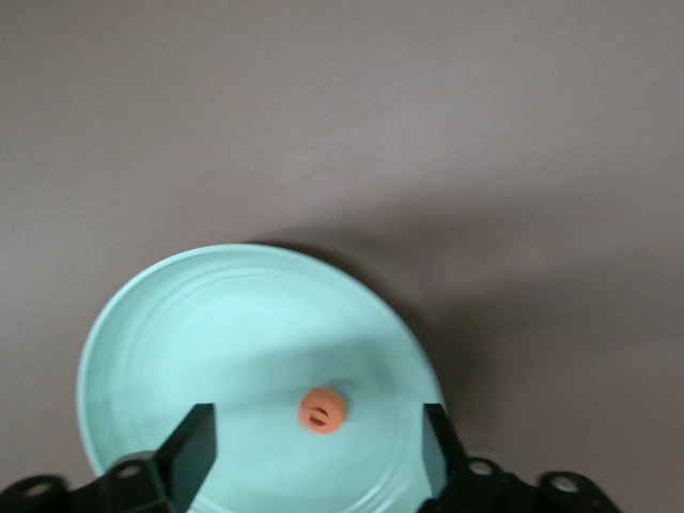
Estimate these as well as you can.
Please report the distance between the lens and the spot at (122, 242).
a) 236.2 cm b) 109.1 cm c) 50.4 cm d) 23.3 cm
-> d)
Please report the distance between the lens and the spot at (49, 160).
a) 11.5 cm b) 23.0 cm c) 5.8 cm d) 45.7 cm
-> b)
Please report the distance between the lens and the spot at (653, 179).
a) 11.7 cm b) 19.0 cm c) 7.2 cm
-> b)
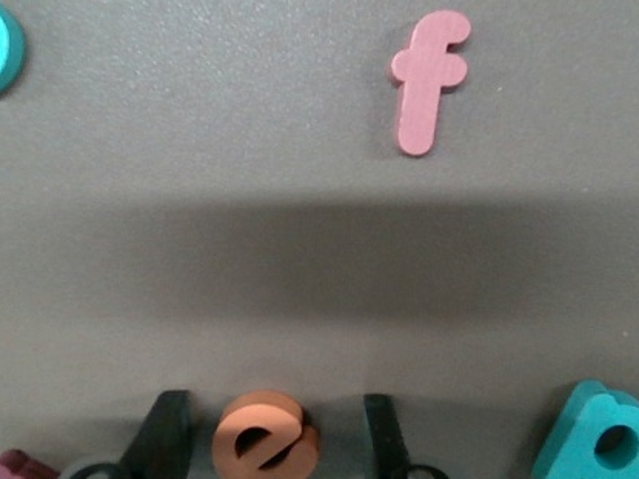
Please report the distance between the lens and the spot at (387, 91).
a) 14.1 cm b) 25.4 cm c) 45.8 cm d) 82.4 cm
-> a)
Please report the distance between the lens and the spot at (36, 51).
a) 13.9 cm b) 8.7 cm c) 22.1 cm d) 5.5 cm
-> a)
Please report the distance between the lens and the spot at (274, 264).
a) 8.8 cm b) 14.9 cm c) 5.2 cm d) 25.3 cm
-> b)
